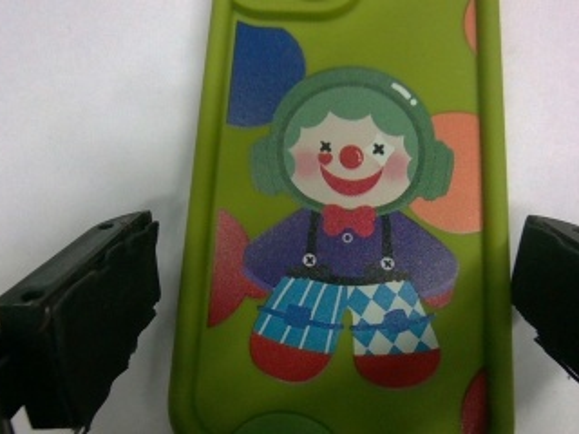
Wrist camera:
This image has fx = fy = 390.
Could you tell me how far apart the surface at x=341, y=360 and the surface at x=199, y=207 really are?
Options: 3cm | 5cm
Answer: 5cm
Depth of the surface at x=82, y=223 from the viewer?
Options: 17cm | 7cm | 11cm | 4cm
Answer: 11cm
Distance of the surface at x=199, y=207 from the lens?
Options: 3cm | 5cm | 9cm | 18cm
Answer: 9cm
